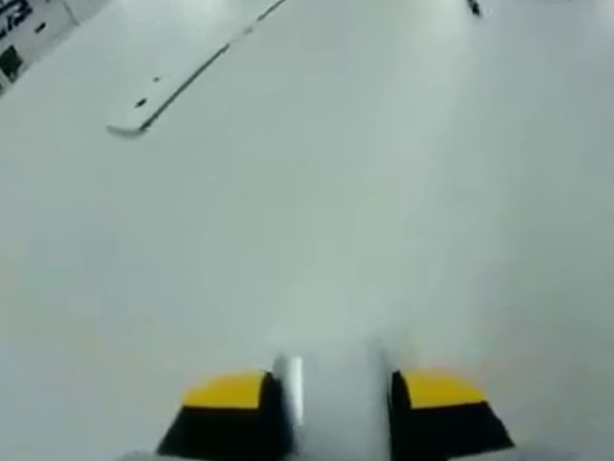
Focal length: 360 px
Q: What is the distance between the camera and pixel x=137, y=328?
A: 0.166 metres or so.
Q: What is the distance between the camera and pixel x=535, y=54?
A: 0.215 metres or so.
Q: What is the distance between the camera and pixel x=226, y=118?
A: 0.238 metres or so.
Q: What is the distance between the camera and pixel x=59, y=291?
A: 0.191 metres or so.
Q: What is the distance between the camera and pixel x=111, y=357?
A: 0.160 metres or so.
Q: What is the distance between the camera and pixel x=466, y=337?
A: 0.131 metres or so.
